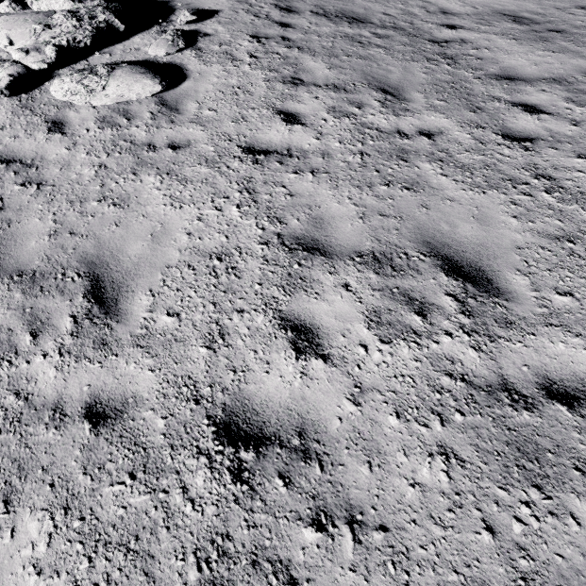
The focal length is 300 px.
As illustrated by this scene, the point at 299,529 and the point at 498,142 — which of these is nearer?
the point at 299,529

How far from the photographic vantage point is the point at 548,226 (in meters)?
3.65

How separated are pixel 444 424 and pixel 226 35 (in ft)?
29.4

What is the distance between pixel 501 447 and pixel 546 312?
4.87 ft

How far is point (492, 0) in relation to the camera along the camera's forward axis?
28.4ft

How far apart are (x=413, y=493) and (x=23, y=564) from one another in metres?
2.91

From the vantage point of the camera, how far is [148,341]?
3.17 metres

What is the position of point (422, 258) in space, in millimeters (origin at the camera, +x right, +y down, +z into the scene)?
(1491, -402, 3472)

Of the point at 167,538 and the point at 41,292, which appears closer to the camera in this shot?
the point at 167,538

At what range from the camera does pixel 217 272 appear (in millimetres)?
3572

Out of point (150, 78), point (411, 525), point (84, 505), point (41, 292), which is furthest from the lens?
point (150, 78)

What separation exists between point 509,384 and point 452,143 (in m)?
3.83

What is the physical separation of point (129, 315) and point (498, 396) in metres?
3.73

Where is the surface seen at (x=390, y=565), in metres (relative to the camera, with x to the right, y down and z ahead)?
(0.66, 1.84, 2.03)

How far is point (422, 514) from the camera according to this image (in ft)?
7.14

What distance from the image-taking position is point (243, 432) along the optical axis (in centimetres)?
260

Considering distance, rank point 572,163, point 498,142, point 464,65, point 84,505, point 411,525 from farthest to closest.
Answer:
1. point 464,65
2. point 498,142
3. point 572,163
4. point 84,505
5. point 411,525

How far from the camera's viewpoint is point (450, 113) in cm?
517

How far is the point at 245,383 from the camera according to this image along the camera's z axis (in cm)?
285

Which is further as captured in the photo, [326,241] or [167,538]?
[326,241]

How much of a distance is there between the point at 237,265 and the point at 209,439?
1.87m

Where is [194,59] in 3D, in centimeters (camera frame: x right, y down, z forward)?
(-212, -504, 656)

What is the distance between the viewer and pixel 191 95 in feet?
19.1
